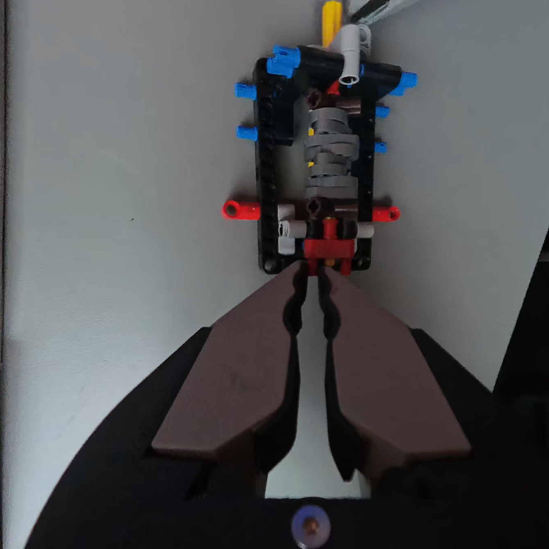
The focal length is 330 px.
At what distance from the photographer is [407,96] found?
166 mm

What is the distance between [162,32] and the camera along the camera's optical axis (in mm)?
139

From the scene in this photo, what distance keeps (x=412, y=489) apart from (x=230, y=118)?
0.484 feet

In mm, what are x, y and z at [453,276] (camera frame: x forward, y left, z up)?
(190, -111, -1)

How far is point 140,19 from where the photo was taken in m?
0.137

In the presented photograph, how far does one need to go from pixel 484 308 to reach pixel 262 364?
0.184 metres

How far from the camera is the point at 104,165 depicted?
141mm

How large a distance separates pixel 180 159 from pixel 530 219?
0.212 metres

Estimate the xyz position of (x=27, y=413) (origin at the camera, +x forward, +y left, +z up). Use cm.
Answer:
(14.6, 10.0, -5.8)

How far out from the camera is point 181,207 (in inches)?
5.89

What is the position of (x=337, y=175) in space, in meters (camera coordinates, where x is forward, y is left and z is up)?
(0.135, -0.027, 0.040)

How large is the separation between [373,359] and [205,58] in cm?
13.5

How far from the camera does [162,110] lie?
0.469ft

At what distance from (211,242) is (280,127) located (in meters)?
0.057

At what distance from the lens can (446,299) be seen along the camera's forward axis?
0.191 m

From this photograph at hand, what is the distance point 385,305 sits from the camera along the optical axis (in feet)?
0.595

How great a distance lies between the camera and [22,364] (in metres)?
0.144
